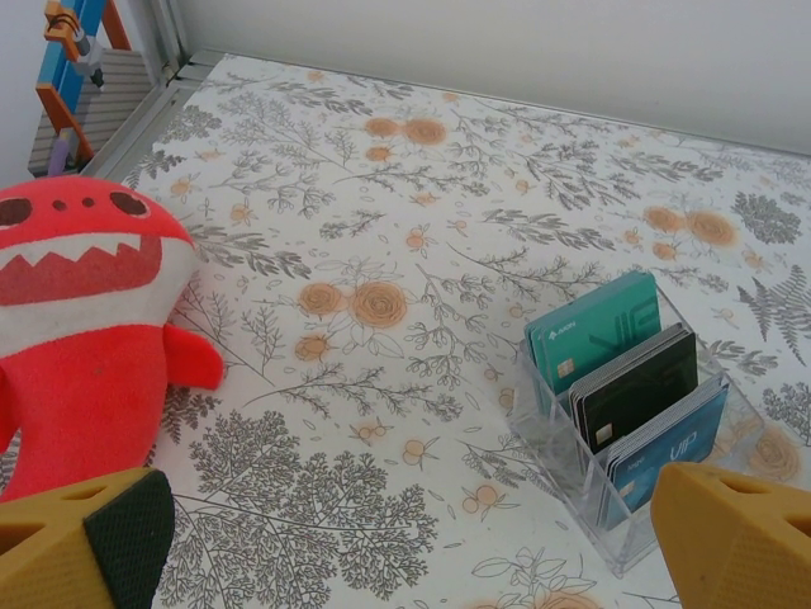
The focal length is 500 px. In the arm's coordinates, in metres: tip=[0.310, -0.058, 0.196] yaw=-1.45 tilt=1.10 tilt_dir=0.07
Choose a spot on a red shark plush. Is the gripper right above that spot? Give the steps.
Red shark plush: at (96, 260)
Where the gripper would land: below the image
Error right in the image: about -0.150 m
Error up in the image: about 0.142 m
Image right, in the arm's axes = (cos(yaw), sin(yaw)) = (cos(-1.45), sin(-1.45)) = (0.121, -0.993)
Image up, in the arm's axes = (-sin(yaw), cos(yaw)) = (0.993, 0.121)
Move = error right * image right + error up * image up = -0.150 * (0.121, -0.993) + 0.142 * (0.993, 0.121) = (0.123, 0.166) m
New position = tip + move = (0.310, -0.058) + (0.123, 0.166) = (0.433, 0.108) m
Length of the move = sqrt(0.123^2 + 0.166^2) = 0.207 m
Lined up (within 0.02 m)? 0.207 >= 0.02, so no
